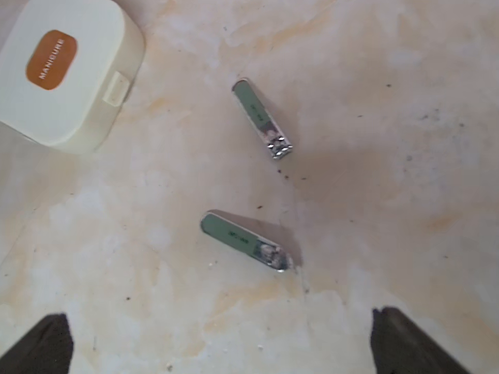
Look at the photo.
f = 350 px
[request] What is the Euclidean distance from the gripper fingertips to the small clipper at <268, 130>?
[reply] 14.0 cm.
